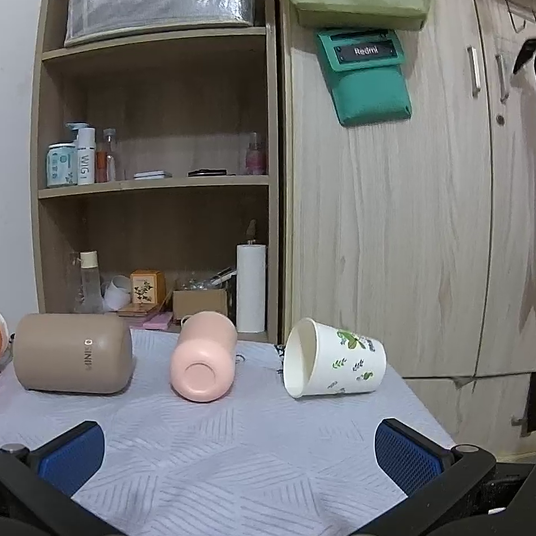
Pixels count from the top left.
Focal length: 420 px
Query: At what distance from the camera does the wardrobe near (413, 232) appear?
Result: ~26 in
Query: Estimate depth: the white cup near (325, 360).
Result: ~14 in
Query: What's the real length of the white cup near (325, 360), longest dimension?
Result: ~4 in
Query: In this image, is the white cup near (325, 360) narrower than 1.6 in? Return a boolean.
Result: false
